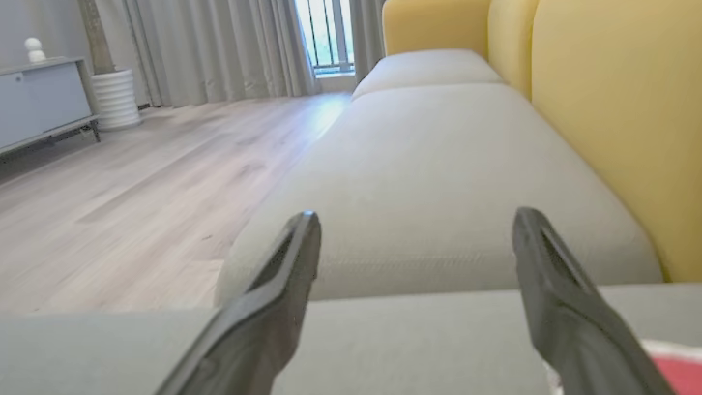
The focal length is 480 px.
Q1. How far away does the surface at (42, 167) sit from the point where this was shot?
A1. 258.7 cm

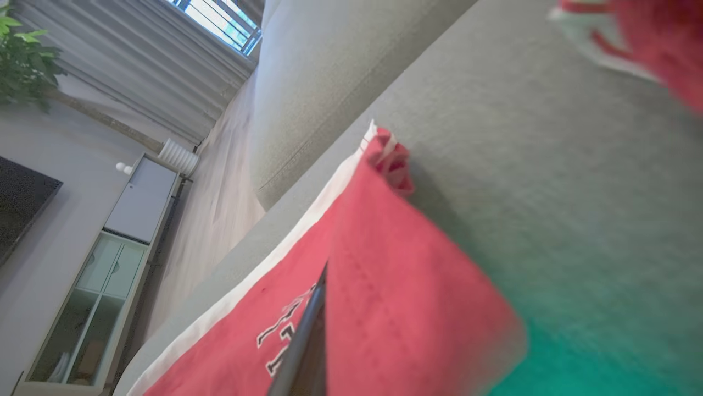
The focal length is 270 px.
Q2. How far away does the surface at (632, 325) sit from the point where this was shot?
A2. 6.7 cm

